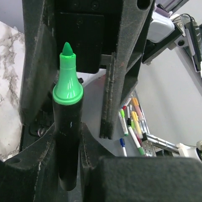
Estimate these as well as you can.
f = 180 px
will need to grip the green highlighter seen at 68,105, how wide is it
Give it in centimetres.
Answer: I'd estimate 1.4 centimetres.
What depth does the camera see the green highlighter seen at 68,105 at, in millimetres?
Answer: Roughly 91 millimetres.
